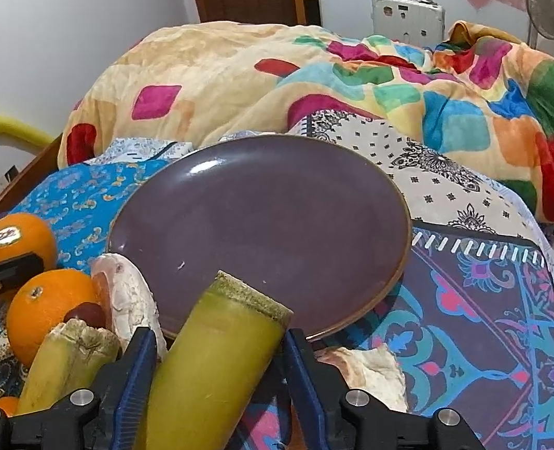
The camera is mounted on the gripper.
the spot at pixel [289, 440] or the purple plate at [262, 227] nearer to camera the spot at pixel [289, 440]
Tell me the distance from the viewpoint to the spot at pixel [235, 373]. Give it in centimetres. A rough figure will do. 9 cm
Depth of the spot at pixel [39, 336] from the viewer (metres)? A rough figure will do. 0.11 m
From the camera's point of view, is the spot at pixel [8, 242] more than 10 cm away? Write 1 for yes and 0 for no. 1
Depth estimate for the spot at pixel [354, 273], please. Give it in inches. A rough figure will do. 7 in
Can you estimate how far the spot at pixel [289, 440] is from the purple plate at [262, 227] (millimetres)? 135 mm
